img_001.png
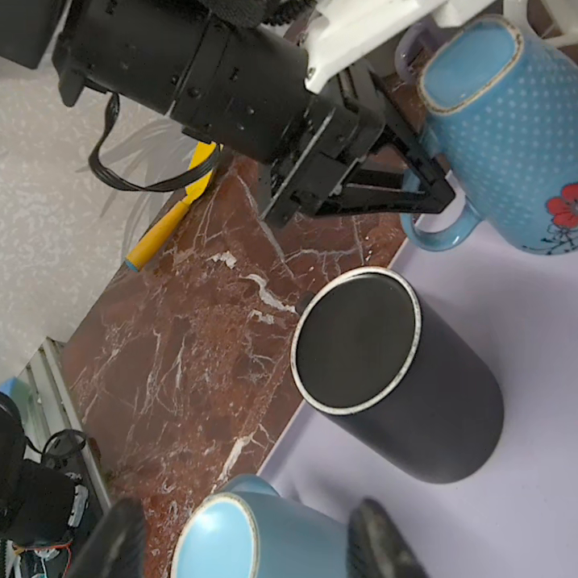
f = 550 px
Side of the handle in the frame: left.
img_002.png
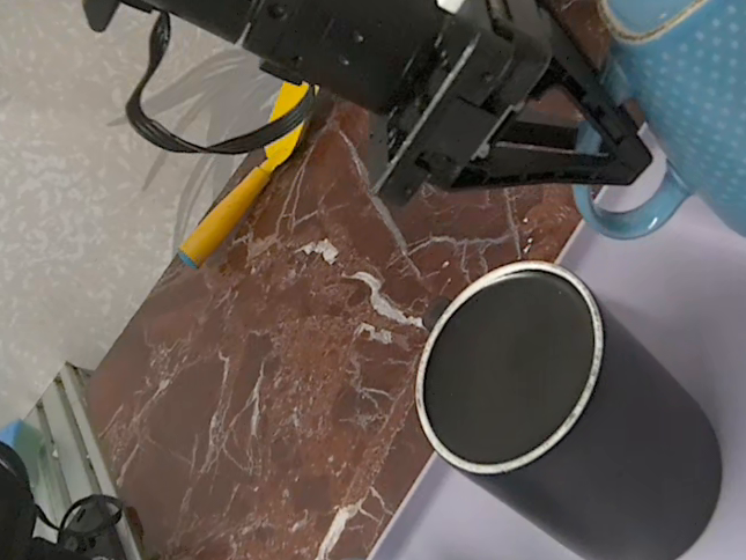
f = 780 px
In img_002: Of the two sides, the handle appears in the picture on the left.
